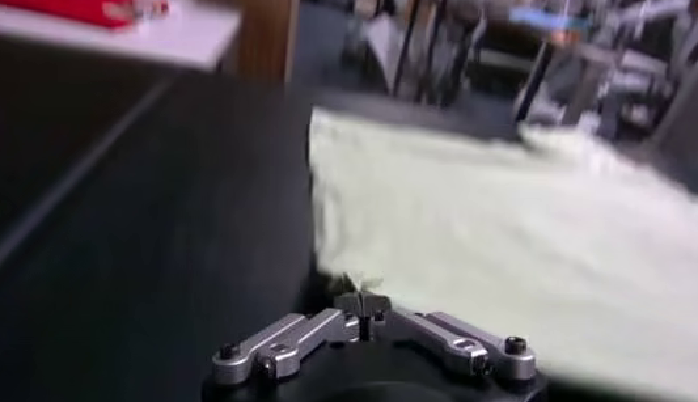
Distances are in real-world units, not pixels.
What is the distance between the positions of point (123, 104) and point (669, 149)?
5.525 ft

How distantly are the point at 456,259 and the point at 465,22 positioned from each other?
213.5 centimetres

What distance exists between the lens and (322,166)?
18.41 inches

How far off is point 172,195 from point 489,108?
11.112 ft

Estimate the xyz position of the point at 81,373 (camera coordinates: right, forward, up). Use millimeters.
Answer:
(-143, 226, -92)

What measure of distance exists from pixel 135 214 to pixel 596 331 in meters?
0.367

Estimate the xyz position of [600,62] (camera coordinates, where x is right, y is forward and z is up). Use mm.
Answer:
(903, 1545, 498)

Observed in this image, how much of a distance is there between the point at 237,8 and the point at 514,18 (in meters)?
1.378

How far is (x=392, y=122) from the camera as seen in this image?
2.046 feet

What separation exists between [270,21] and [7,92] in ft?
2.387

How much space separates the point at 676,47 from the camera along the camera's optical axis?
6.149 ft

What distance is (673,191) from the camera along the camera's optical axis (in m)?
0.608

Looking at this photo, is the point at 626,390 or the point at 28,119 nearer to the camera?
the point at 626,390

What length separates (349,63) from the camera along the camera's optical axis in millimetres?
3694

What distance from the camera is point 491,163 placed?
561mm

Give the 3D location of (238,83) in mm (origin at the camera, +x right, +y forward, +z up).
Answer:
(-162, 628, 173)

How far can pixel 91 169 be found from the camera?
382 mm

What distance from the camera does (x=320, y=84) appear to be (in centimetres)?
310.9

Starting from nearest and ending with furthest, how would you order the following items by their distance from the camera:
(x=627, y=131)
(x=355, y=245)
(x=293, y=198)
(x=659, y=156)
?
(x=355, y=245) < (x=293, y=198) < (x=659, y=156) < (x=627, y=131)

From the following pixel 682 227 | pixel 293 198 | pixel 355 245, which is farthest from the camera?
pixel 682 227

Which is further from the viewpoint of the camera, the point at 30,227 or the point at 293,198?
the point at 293,198

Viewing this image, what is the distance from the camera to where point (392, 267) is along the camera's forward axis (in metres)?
0.340
